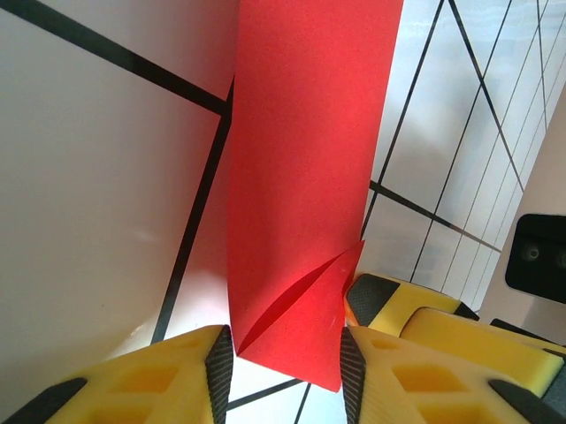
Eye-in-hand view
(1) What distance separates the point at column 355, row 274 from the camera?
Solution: The depth is 7.1in.
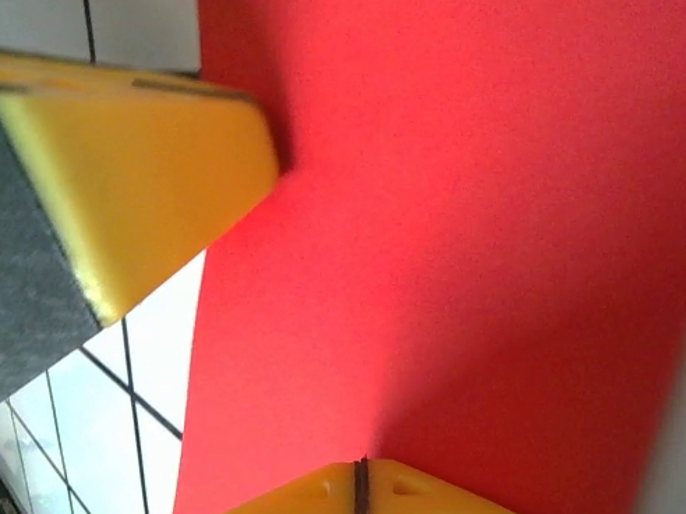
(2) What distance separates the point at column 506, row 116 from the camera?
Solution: The depth is 2.7in.
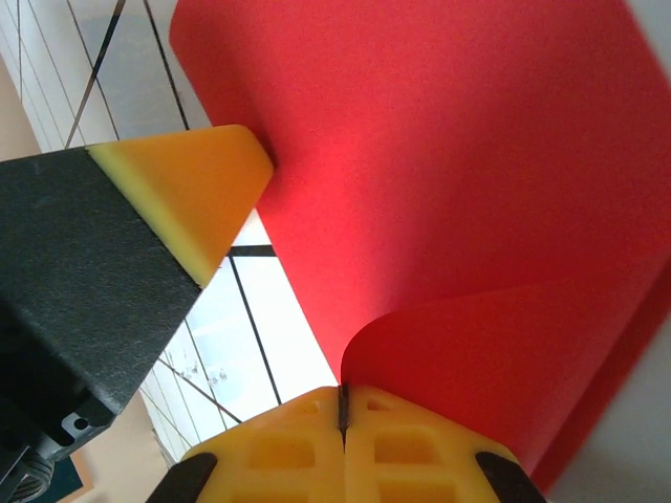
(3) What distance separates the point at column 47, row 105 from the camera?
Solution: The depth is 14.7in.
